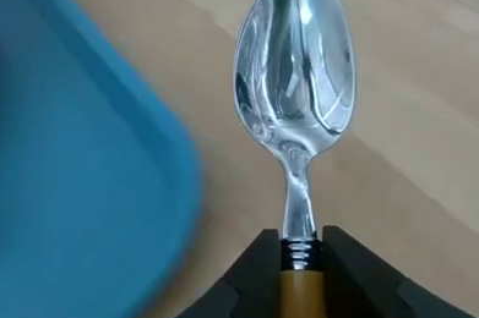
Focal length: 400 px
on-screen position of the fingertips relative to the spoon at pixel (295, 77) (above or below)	below
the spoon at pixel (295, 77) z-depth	12 cm
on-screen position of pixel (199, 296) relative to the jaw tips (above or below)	below
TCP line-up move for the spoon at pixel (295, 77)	0 cm to the right / 4 cm up
